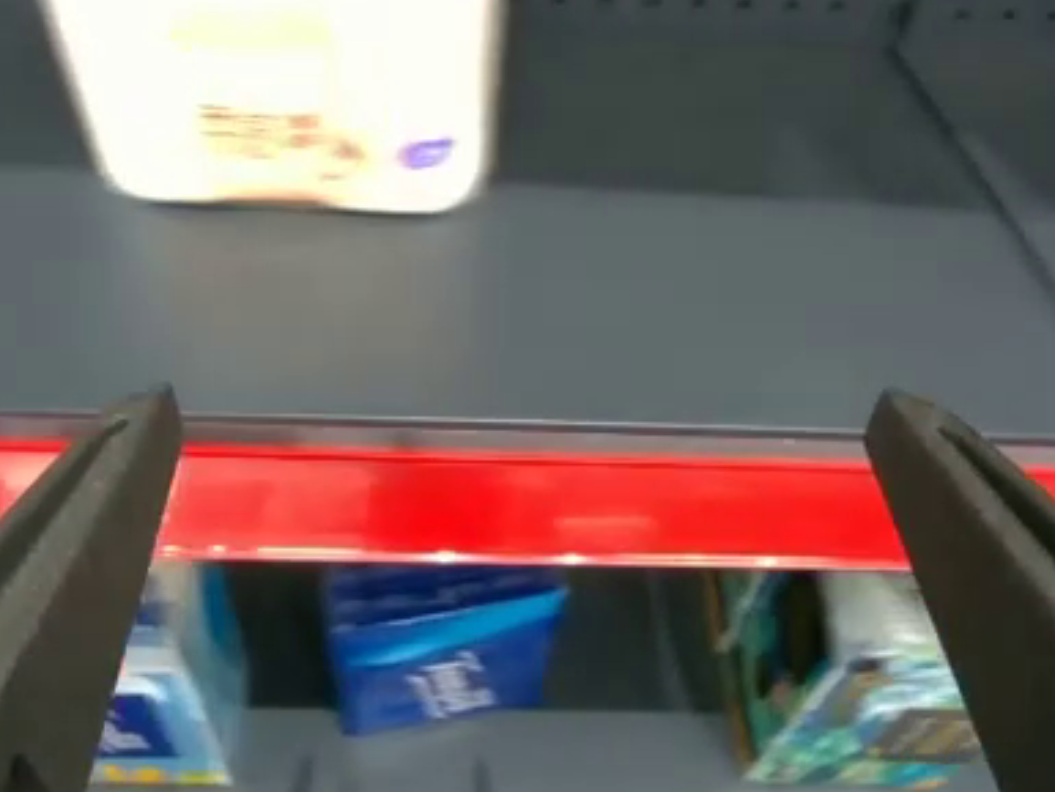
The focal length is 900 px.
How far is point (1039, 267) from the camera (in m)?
0.37
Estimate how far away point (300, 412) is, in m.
0.29
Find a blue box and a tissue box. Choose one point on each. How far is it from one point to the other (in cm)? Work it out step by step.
Blue box: pixel (439, 628), depth ≈ 55.3 cm
Tissue box: pixel (176, 702), depth ≈ 53.0 cm
Offset across the image ≈ 16.0 cm
Depth offset = 55.3 - 53.0 = 2.3 cm
Total distance = sqrt(offset across the image^2 + depth offset^2) = sqrt(16.0^2 + 2.3^2) = 16.2 cm
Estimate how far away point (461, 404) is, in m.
0.30
